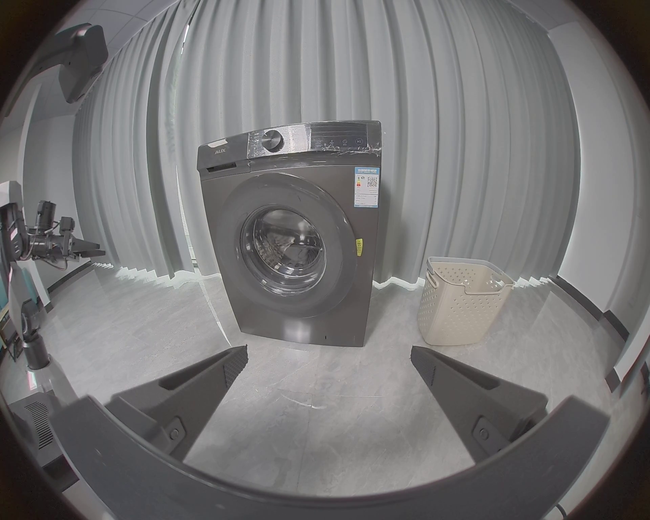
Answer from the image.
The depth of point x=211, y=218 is 55.1 cm.
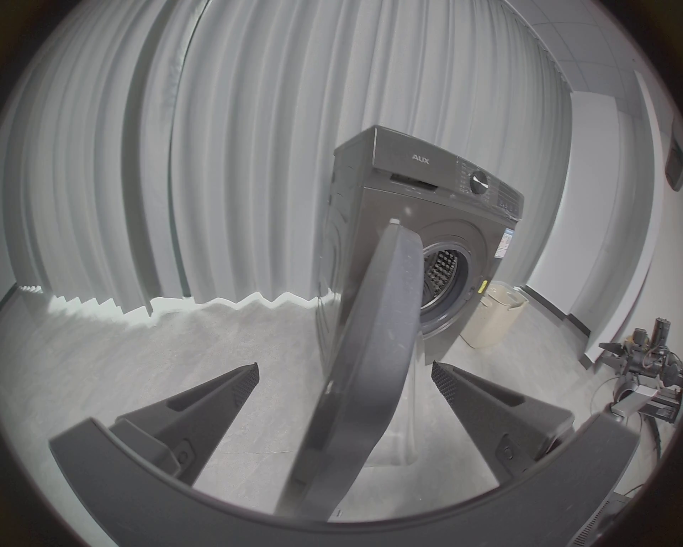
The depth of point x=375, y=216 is 37.3 cm.
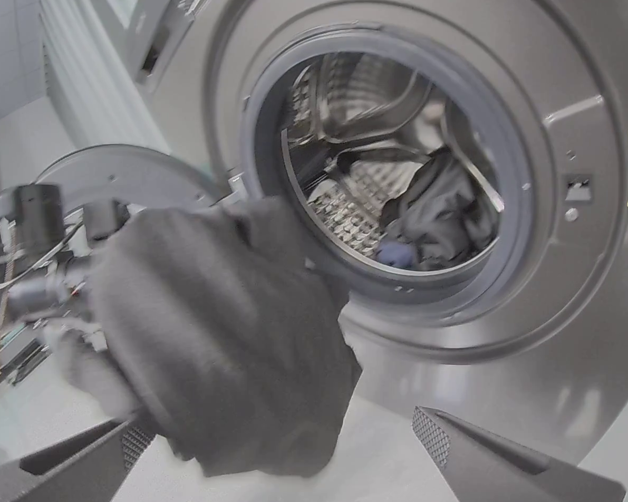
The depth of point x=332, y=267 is 41.9 cm.
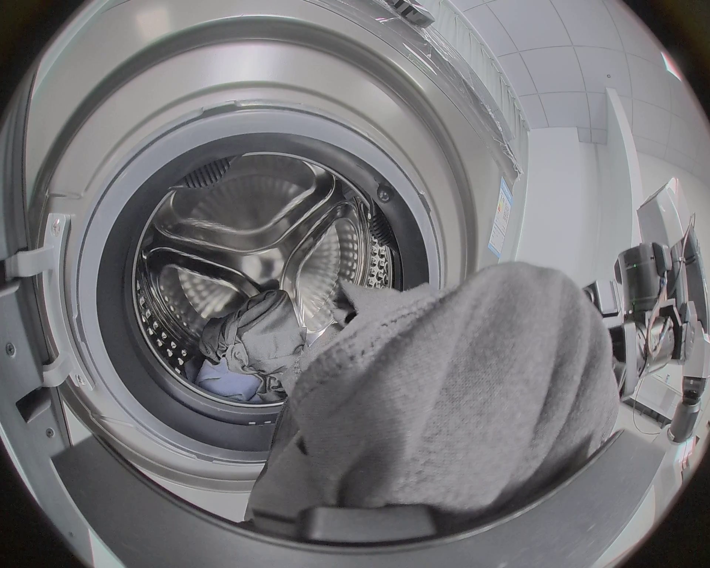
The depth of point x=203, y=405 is 16.2 cm.
